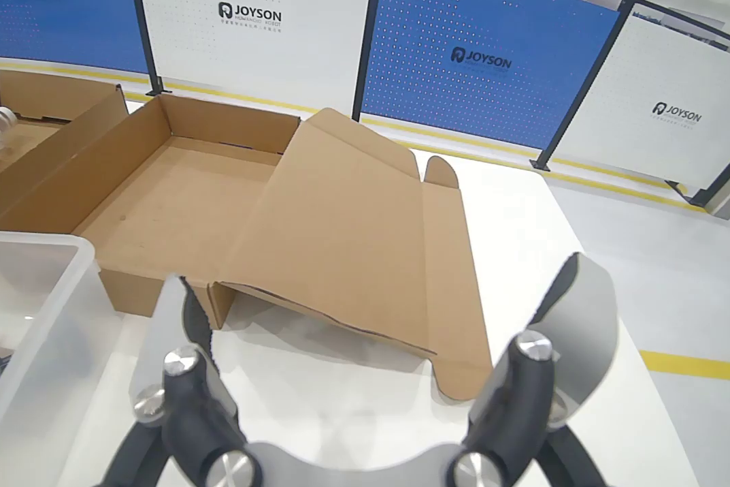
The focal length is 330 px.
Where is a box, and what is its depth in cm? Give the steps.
Location: (321, 218)
Opposite edges: (58, 166), (475, 275)
Size in the image = √((475 − 58)² + (275 − 166)²) = 431 px
Physical size ≈ 47.8 cm
Distance from the camera = focal length × physical size ÷ size in the image = 330 × 47.8 ÷ 431 = 36.6 cm
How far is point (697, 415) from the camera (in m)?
1.128
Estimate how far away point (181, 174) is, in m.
0.441
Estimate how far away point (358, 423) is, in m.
0.262
